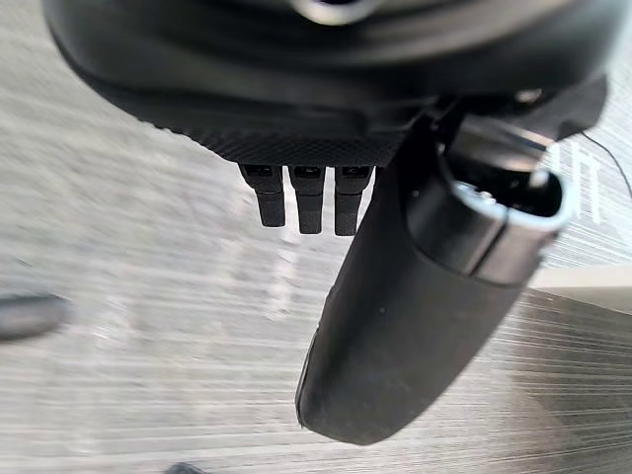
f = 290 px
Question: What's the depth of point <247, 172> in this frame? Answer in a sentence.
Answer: It's roughly 11.1 cm from the lens.

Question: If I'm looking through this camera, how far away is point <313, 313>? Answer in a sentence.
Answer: The camera is 64.5 cm from point <313, 313>.

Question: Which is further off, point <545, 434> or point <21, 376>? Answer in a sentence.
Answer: Point <545, 434> is the more distant one.

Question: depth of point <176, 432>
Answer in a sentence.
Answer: I'd estimate 51.9 cm.

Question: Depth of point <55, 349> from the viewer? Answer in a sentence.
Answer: The camera is 45.9 cm from point <55, 349>.

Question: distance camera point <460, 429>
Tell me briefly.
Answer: Somewhere near 78.6 cm.

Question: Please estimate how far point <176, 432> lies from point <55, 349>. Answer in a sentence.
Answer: I get 23.8 cm.

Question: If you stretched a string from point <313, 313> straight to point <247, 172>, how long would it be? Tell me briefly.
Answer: Straight line: 56.0 cm.

